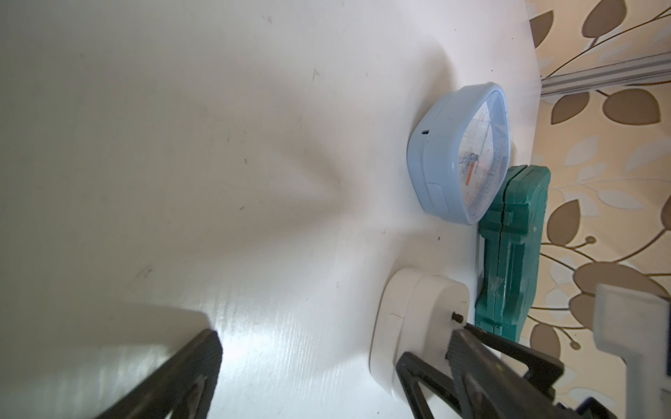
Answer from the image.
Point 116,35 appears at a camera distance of 6.8 cm.
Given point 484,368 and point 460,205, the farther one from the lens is point 460,205.
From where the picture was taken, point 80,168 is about 6.7 cm away.
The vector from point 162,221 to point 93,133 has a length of 3.0 cm.
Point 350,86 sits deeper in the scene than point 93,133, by 6.6 cm.
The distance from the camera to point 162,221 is 8.1 cm.
